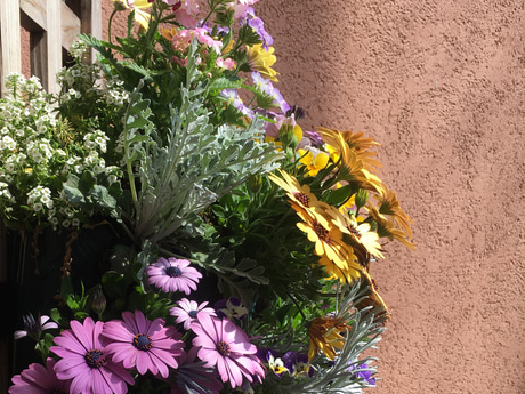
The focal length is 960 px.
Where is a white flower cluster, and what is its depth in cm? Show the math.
Location: (43, 160)
Endpoints: (13, 74), (67, 227)
Apparent span = √((67 - 13)² + (227 - 74)²) = 162 px
Real span ≈ 11.6 cm
Depth = focal length × real span / apparent span = 960 × 11.6 / 162 = 68.7 cm
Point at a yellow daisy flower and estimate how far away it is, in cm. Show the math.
Location: (305, 200)
Endpoints: (272, 171), (338, 226)
Apparent span = √((338 - 272)² + (226 - 171)²) = 86 px
Real span ≈ 6.0 cm
Depth = focal length × real span / apparent span = 960 × 6.0 / 86 = 67.0 cm
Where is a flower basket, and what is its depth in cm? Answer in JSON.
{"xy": [179, 286], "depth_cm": 64.8}
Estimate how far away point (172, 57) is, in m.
0.72
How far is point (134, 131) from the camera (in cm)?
66.9
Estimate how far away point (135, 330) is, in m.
0.65
